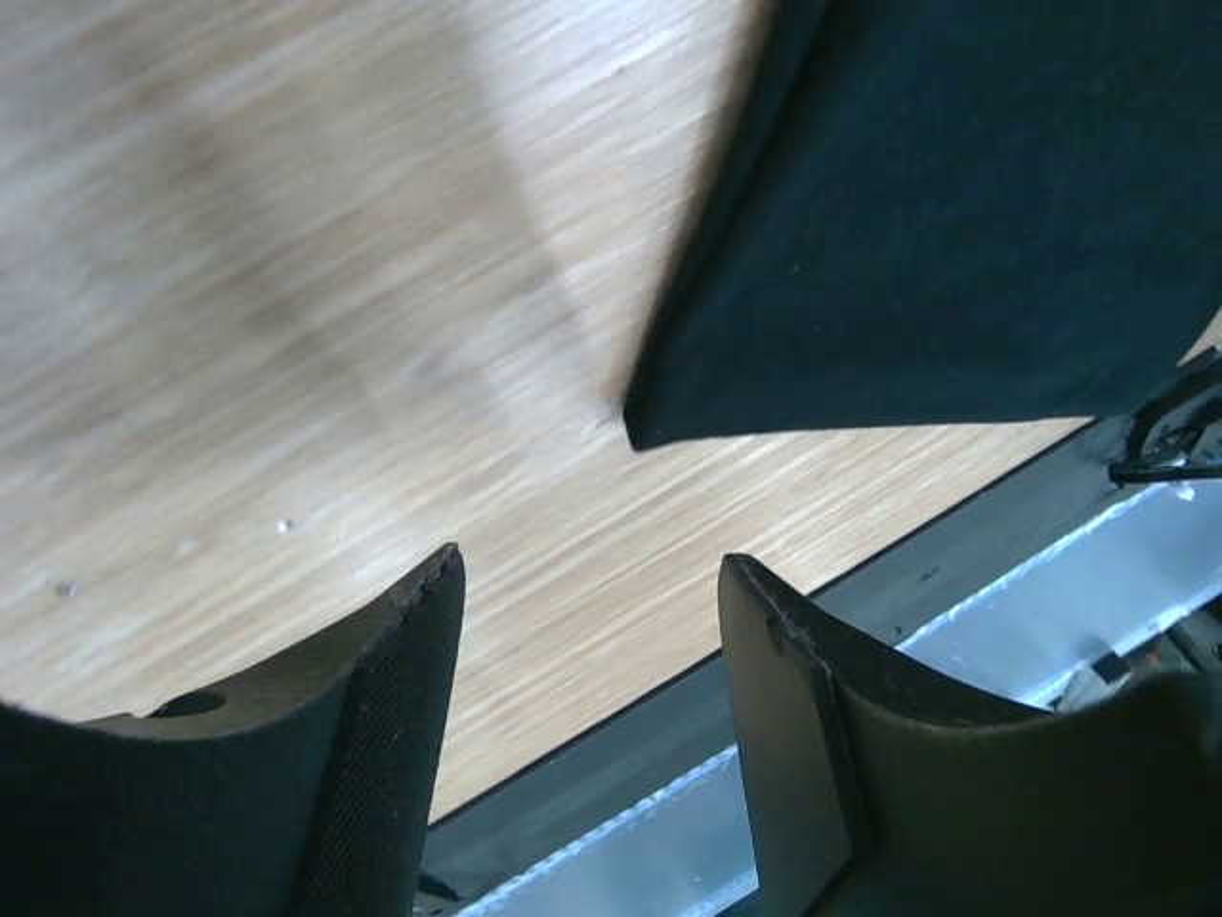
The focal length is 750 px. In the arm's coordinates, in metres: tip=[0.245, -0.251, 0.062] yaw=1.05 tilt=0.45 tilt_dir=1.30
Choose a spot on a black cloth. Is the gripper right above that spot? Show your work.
Black cloth: at (961, 224)
Where the gripper would land: (510, 409)
Offset right in the picture ≈ 0.127 m
Offset up in the picture ≈ 0.026 m
Picture right, in the arm's axes = (cos(yaw), sin(yaw)) = (cos(1.05), sin(1.05)) = (0.498, 0.867)
Picture up, in the arm's axes = (-sin(yaw), cos(yaw)) = (-0.867, 0.498)
Move = offset right × picture right + offset up × picture up = 0.127 × (0.498, 0.867) + 0.026 × (-0.867, 0.498) = (0.041, 0.123) m
Goal = tip + move = (0.245, -0.251) + (0.041, 0.123) = (0.286, -0.128) m
Distance to move = √(0.041² + 0.123²) = 0.130 m
Lined up (within 0.02 m)? 0.130 ≥ 0.02, so no
